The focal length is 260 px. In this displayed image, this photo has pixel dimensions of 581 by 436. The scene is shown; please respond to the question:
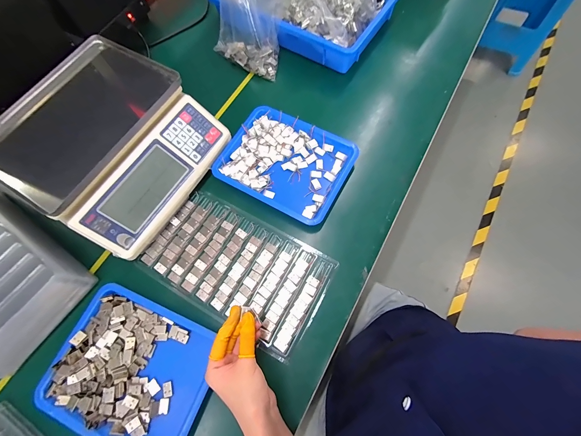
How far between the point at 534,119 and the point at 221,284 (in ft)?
6.021

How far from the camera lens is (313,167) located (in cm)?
47.5

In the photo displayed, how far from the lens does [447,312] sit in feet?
3.522

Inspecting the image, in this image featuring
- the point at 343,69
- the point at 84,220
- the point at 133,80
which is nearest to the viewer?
the point at 84,220

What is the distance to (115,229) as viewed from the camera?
398mm

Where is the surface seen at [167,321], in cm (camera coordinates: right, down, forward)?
(-18.2, 15.3, 38.8)

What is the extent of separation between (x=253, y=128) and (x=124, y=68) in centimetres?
41.4

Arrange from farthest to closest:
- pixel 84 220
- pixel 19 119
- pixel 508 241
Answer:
pixel 508 241 > pixel 19 119 > pixel 84 220

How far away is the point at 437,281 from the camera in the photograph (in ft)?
3.664

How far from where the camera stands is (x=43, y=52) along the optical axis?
2.132 feet

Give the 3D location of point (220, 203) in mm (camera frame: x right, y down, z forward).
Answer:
(-123, -25, 460)

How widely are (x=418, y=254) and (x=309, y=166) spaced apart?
89.4 centimetres

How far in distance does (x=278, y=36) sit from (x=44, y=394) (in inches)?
28.09

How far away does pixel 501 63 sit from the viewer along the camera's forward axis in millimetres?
1495

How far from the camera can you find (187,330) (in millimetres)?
383

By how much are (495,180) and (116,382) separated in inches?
63.01

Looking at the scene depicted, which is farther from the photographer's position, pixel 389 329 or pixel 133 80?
pixel 133 80

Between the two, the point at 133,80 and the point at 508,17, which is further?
the point at 508,17

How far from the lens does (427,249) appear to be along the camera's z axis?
3.785ft

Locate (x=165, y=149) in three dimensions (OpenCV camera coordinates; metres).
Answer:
(-0.205, -0.112, 0.429)

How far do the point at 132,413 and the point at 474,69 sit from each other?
211.7 cm

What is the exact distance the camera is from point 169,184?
440mm

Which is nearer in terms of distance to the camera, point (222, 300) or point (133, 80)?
point (222, 300)
